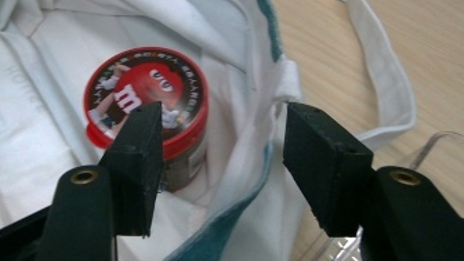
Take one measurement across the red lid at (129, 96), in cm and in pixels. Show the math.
Physical size ≈ 6.4 cm
Endpoints: (86, 89), (207, 111)
Size in pixels = sqrt((207 - 86)^2 + (111 - 89)^2) = 123 px
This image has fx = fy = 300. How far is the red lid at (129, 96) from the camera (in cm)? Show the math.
Depth = focal length * physical size / size in pixels = 300 * 6.4 / 123 = 15.6 cm
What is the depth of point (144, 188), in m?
0.072
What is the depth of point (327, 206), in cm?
7.4
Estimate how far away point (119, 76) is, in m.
0.158
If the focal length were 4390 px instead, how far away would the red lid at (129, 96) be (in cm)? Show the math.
Depth = focal length * physical size / size in pixels = 4390 * 6.4 / 123 = 228.4 cm
